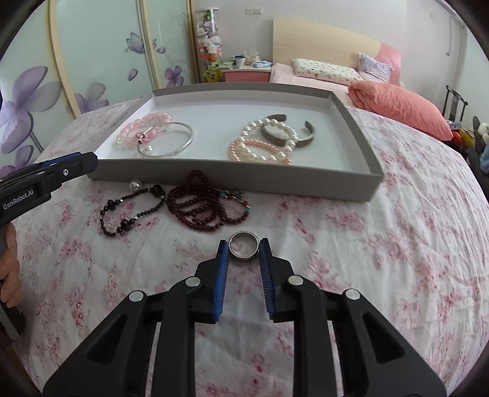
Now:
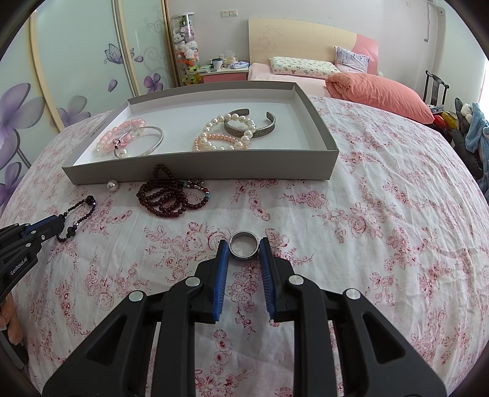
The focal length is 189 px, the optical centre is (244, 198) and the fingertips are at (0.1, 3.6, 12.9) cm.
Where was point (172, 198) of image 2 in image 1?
[208, 209]
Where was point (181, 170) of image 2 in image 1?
[218, 179]
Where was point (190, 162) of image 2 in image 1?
[230, 171]
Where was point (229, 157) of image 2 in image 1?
[274, 171]
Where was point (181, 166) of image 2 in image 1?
[219, 175]
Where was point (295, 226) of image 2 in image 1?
[338, 250]
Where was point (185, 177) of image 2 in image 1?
[222, 186]
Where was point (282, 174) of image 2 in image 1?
[326, 194]
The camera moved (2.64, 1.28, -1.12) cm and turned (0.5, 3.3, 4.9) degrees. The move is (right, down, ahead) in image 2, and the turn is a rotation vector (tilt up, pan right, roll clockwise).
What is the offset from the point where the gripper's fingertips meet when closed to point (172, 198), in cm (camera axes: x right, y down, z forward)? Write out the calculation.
Match in image 1: (208, 209)
Lens distortion: too large to triangulate
Depth by eye ≈ 16.0 cm
Right of the camera ≈ -6.4 cm
Down from the camera ≈ 0.0 cm
Offset = (right, down, depth) − fingertips = (-6.4, 0.0, 16.0) − (0.1, 3.6, 12.9) = (-6.5, -3.6, 3.1) cm
Between the fingers? no
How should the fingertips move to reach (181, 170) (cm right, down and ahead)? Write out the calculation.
Match in image 1: (218, 179)
Lens distortion: too large to triangulate
Depth by eye ≈ 16.0 cm
Right of the camera ≈ -5.6 cm
Down from the camera ≈ -2.5 cm
Offset = (right, down, depth) − fingertips = (-5.6, -2.5, 16.0) − (0.1, 3.6, 12.9) = (-5.7, -6.1, 3.1) cm
Between the fingers? no
